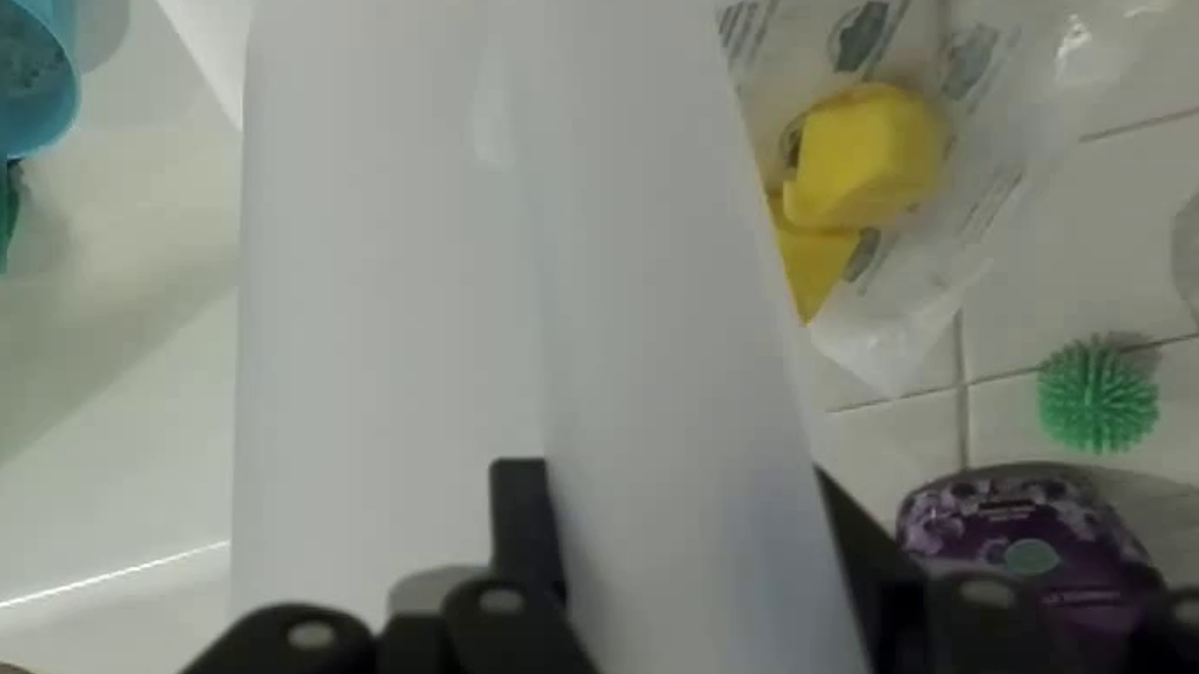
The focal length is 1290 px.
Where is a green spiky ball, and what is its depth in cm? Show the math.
Pixel: (1092, 390)
Endpoints: (1098, 341), (1098, 453)
Size in pixels = 453 − 341 = 112 px
Real size ≈ 4.0 cm
Distance = focal length × real size ÷ size in pixels = 1290 × 4.0 ÷ 112 = 46.1 cm
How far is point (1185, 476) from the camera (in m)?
0.53
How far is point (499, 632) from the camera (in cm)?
12.1
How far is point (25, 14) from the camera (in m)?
0.57
